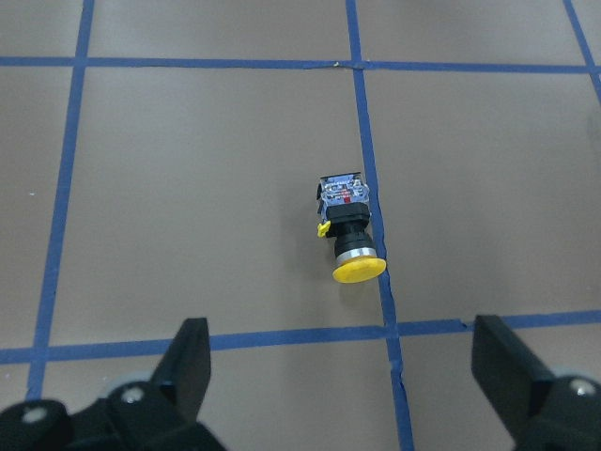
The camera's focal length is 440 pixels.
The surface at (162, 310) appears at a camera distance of 12.0 inches.
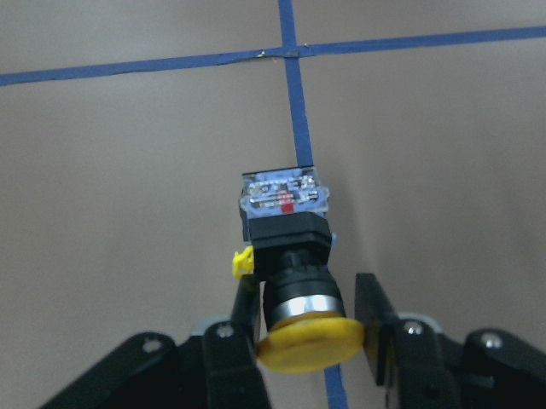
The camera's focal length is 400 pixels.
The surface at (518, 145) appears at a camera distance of 9.7 inches.
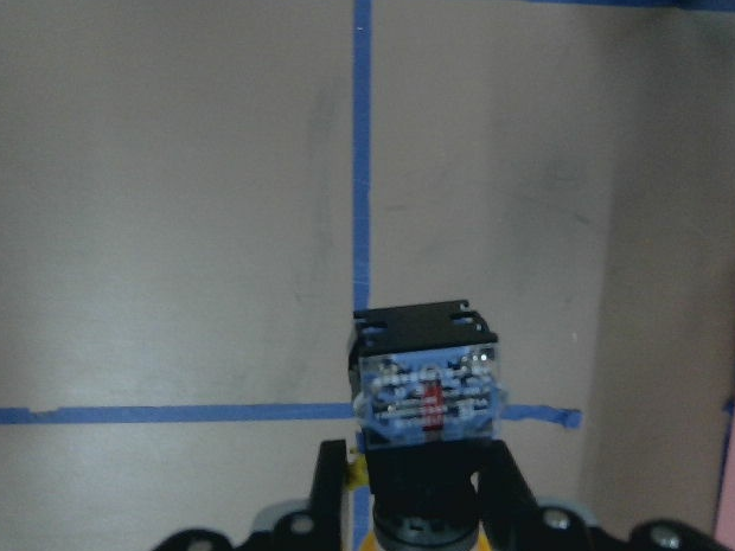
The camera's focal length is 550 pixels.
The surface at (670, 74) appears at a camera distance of 12.3 inches.
